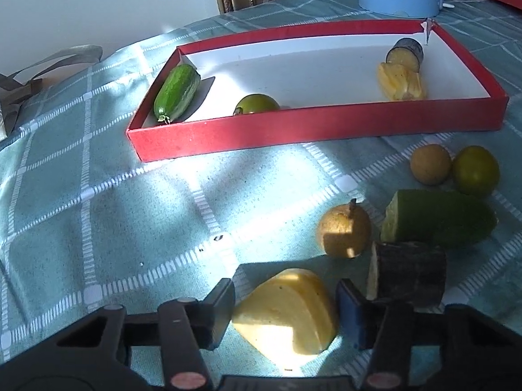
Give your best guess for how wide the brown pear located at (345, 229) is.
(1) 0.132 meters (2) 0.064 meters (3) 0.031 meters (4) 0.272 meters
3
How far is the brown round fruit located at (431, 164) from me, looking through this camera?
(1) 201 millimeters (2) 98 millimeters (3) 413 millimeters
1
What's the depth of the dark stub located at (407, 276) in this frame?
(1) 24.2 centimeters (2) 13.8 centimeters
2
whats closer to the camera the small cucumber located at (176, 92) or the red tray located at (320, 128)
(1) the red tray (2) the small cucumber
1
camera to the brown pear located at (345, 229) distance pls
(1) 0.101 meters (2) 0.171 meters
2
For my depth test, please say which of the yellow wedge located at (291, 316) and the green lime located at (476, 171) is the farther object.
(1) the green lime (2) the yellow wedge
1
